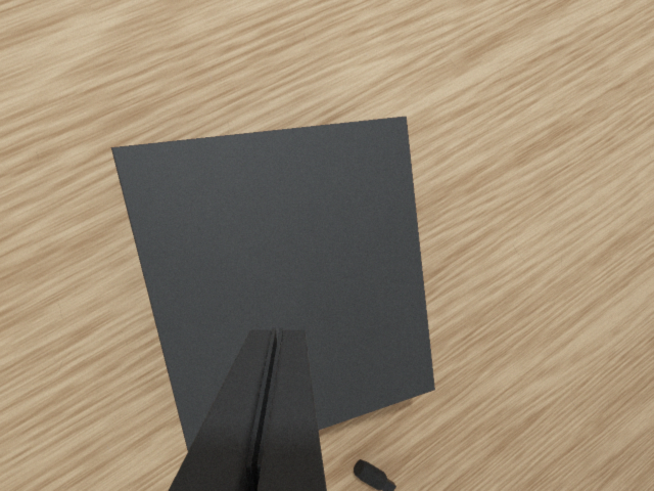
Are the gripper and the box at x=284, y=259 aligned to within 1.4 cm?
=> No.
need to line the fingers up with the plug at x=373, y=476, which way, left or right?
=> Right.
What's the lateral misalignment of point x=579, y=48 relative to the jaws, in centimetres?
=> 21.8 cm to the right, more or less.
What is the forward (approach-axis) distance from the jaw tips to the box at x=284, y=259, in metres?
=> 0.100 m from the fingertips.
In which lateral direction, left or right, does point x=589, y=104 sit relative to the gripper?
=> Right, no doubt.
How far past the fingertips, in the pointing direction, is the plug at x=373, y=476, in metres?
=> Estimated 0.093 m.
